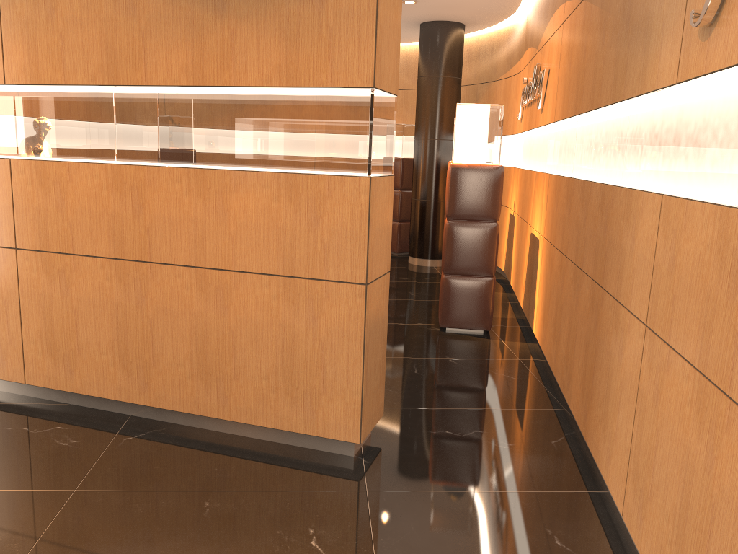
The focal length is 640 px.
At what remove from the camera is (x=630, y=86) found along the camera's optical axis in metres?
2.96

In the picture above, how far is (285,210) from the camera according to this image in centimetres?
316

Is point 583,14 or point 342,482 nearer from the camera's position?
point 342,482

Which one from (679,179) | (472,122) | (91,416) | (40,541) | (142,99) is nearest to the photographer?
(679,179)

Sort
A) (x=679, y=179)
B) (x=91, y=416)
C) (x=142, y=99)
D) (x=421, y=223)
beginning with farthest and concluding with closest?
(x=421, y=223)
(x=91, y=416)
(x=142, y=99)
(x=679, y=179)

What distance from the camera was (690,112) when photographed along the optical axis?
2.21 metres

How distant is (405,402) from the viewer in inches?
161

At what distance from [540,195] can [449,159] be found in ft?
11.2

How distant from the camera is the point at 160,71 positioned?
3.24m

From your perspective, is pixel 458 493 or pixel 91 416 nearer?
pixel 458 493

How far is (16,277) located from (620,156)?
340 centimetres

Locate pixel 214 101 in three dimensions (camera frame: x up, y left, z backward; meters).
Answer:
(0.87, 0.77, -3.18)

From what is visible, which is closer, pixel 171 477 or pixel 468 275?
pixel 171 477

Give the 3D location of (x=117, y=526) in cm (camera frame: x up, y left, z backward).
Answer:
(-103, 104, -265)

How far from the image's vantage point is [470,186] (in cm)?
549

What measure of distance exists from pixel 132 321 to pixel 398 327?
2791 mm

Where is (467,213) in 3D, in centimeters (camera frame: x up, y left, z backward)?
(55, -85, -554)

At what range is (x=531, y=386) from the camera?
14.7ft

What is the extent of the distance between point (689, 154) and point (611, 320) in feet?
3.44

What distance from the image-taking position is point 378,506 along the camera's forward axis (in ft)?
9.46

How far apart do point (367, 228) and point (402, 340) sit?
255cm

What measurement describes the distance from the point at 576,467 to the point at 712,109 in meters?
2.00

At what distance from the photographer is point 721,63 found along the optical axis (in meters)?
1.96
